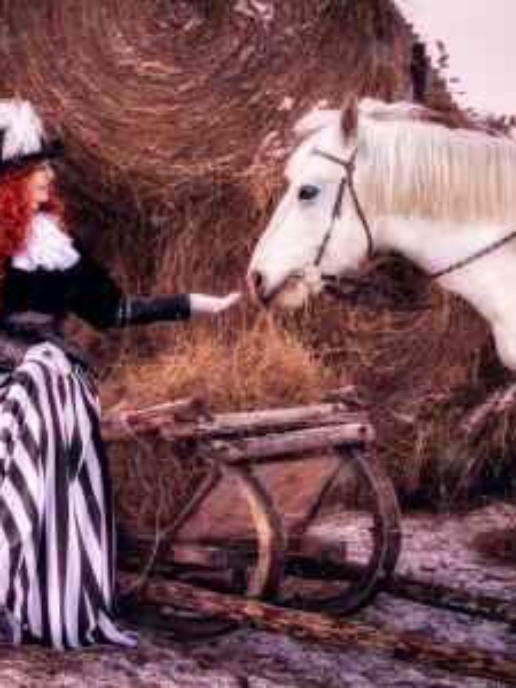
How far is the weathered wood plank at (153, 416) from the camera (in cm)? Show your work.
Endpoints: (101, 430), (205, 410)
True span ~ 34.1 cm
Span in pixels = sqrt((205 - 101)**2 + (430 - 410)**2) = 106 px
Focal length ~ 1300 px
Depth = focal length * true span / span in pixels = 1300 * 34.1 / 106 = 418.2 cm
